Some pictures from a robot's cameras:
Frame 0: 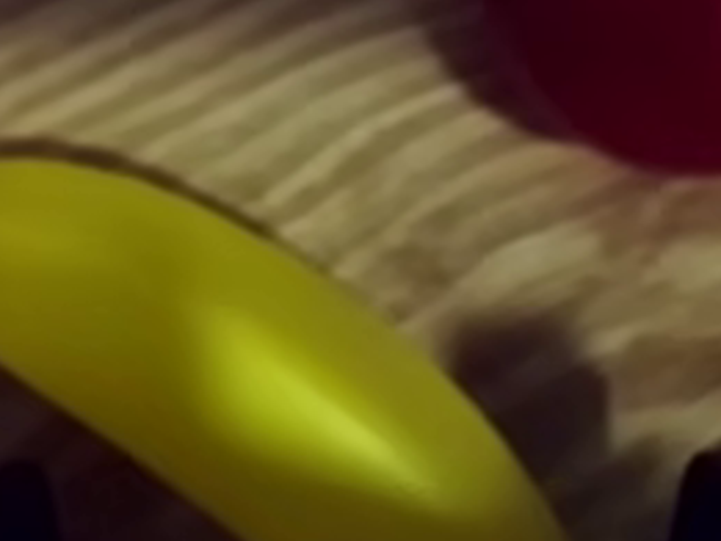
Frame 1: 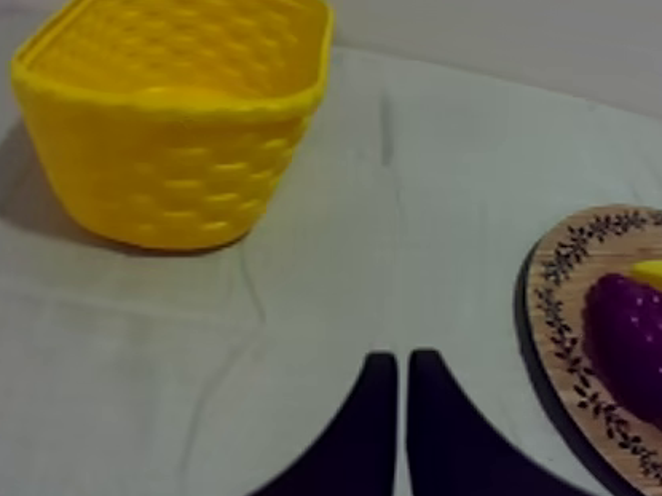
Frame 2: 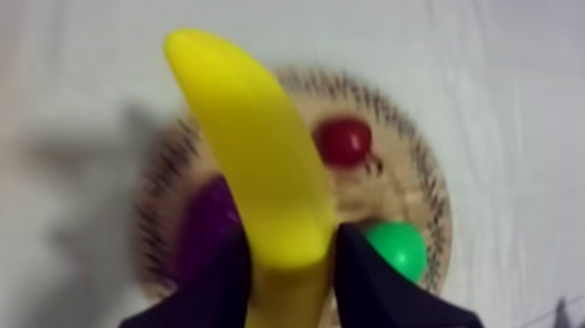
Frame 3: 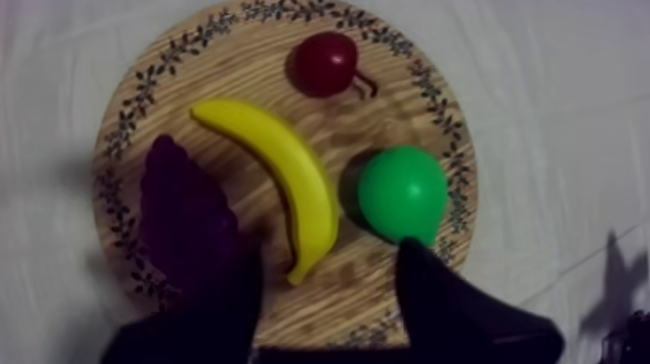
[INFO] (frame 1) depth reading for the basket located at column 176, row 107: 306mm
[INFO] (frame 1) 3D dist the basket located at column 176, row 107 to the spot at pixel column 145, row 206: 77mm
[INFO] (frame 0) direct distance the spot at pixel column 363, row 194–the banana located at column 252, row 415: 45mm
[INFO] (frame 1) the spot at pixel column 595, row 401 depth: 341mm
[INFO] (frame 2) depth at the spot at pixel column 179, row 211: 348mm
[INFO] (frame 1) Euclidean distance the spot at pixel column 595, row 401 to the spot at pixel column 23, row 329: 345mm
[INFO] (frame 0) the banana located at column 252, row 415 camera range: 118mm
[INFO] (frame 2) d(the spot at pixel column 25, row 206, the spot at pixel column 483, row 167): 524mm
